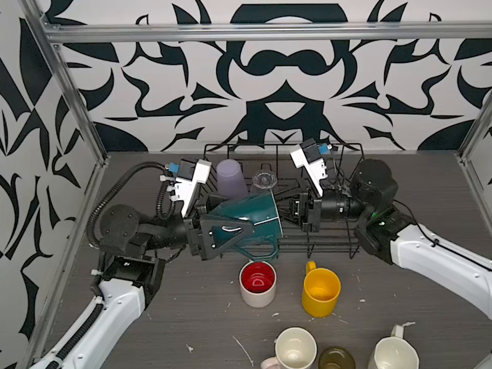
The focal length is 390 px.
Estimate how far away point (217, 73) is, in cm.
106.8
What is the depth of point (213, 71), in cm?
106.0
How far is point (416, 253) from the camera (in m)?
0.577
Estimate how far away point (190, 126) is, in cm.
120.5
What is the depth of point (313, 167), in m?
0.643
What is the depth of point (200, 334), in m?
0.877
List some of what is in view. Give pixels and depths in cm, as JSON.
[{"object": "cream mug pink handle", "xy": [295, 354], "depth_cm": 83.4}, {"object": "aluminium frame crossbar", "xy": [269, 32], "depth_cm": 95.4}, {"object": "olive green glass", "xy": [337, 366], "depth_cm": 82.2}, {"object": "cream white mug", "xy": [393, 362], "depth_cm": 82.4}]
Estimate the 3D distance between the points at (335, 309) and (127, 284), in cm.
51.0
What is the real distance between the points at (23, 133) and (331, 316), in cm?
83.9
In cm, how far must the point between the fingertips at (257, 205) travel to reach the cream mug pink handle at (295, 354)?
37.5
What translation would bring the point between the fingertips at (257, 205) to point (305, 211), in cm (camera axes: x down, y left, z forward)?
1.1, -8.1, -1.6
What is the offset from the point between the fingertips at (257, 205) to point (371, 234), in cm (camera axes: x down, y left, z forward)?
4.7, -18.8, -3.5
